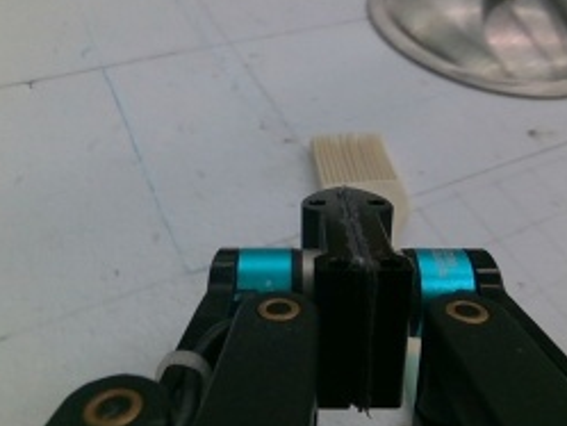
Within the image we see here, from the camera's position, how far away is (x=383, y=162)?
20.7cm

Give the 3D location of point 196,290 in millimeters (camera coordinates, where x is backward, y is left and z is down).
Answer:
(-164, 28, 25)

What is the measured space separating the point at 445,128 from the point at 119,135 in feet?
0.47

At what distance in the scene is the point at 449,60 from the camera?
255mm

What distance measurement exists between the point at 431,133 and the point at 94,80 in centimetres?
15.8

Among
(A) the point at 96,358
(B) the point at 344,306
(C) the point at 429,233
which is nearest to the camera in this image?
(B) the point at 344,306

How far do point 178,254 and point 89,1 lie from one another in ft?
0.61

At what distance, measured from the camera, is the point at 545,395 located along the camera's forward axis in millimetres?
52

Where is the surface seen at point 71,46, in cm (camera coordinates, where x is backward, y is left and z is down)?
(-24.9, 10.6, -8.4)

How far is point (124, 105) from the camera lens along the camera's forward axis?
0.22 meters

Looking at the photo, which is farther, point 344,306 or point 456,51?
point 456,51

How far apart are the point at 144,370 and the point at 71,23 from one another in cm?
20.1

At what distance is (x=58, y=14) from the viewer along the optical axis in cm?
26.8

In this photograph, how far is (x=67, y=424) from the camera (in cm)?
5.3

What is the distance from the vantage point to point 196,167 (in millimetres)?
200

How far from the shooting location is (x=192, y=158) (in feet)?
0.67

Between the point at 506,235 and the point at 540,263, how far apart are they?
15 mm

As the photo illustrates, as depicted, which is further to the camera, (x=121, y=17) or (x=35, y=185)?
(x=121, y=17)

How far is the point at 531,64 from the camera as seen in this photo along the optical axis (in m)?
0.26

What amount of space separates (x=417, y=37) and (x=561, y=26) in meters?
0.09

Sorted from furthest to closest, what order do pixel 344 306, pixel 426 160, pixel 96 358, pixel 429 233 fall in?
pixel 426 160 > pixel 429 233 > pixel 96 358 > pixel 344 306

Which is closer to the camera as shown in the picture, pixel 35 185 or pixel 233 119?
pixel 35 185

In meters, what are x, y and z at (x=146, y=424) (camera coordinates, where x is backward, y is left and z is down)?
(-0.053, 0.014, 0.022)
